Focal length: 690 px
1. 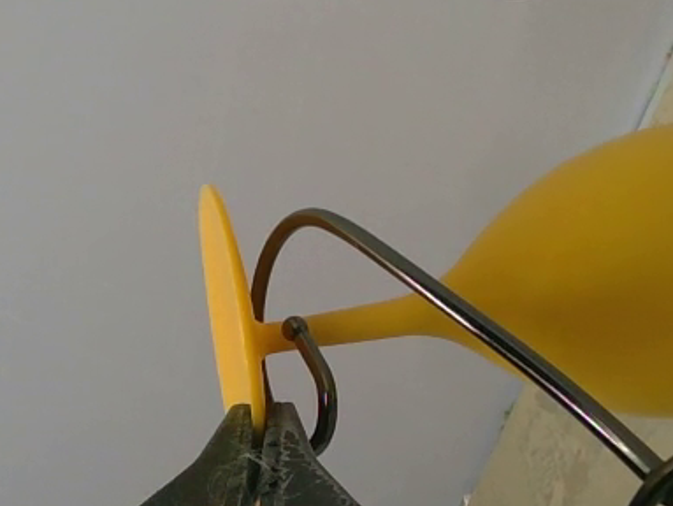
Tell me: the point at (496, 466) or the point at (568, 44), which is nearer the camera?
point at (568, 44)

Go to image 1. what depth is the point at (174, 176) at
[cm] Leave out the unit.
36.5

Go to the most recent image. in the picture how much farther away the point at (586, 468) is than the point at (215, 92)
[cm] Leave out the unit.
14.2

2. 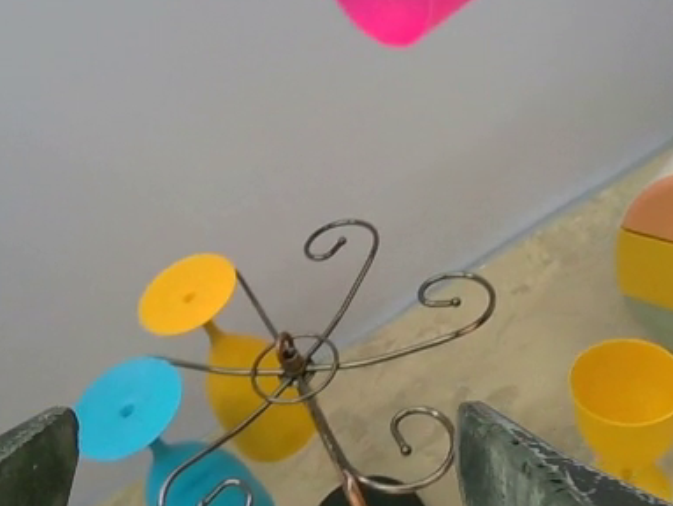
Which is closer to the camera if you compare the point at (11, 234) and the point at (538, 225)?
point at (11, 234)

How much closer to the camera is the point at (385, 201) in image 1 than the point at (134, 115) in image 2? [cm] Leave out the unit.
21.0

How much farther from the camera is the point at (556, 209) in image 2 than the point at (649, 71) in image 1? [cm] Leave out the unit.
50.7

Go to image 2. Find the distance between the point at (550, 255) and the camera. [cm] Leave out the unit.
88.5

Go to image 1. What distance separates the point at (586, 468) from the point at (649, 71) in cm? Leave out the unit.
27.7

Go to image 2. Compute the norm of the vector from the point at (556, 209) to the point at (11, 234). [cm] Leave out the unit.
69.6

